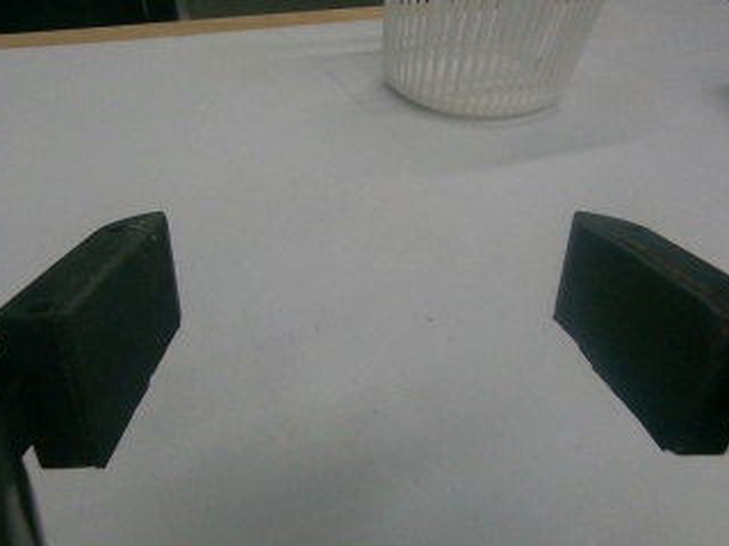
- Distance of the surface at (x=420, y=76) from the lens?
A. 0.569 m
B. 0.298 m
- B. 0.298 m
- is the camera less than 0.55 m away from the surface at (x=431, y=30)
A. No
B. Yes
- B. Yes
